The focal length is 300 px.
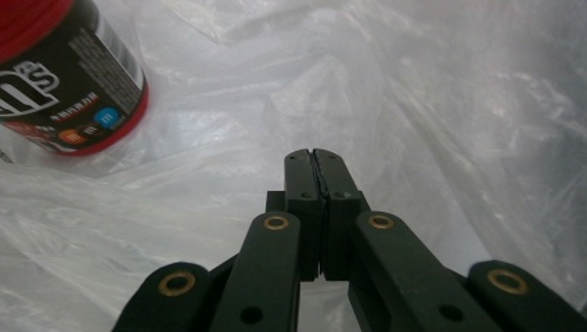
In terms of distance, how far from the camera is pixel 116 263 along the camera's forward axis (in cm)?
12.3

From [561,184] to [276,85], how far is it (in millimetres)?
133

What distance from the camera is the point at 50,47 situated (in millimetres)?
106

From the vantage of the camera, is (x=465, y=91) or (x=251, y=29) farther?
(x=251, y=29)

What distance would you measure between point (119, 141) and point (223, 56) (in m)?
0.07

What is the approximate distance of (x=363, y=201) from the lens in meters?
0.08

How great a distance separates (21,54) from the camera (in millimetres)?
100

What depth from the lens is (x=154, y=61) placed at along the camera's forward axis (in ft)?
0.56

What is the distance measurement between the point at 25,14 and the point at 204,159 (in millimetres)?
77

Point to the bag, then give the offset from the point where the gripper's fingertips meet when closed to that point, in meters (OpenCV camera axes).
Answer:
[431,104], offset (0.058, -0.036, 0.032)

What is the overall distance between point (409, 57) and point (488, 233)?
0.10m

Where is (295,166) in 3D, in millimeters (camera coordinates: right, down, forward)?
(1, 0, 96)

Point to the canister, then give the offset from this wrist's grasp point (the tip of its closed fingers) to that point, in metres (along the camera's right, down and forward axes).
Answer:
(61, 76), offset (-0.097, -0.040, 0.001)

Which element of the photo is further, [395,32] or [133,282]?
[395,32]

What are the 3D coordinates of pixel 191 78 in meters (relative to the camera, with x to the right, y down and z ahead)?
(-0.055, -0.047, 0.162)

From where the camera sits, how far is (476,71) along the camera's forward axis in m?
0.15

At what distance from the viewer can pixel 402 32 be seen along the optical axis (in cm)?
16.7

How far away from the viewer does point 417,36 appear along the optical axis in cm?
16.6
